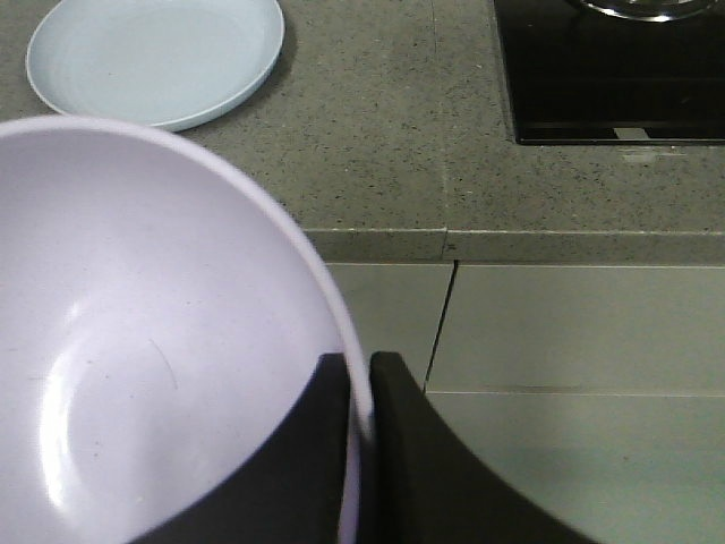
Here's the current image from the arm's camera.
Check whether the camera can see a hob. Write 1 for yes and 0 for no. 1
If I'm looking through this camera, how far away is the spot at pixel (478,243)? 42.3 cm
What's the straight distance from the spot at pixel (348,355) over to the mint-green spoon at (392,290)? not found
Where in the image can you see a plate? (154,58)
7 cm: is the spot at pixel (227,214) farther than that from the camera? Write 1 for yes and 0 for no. 1
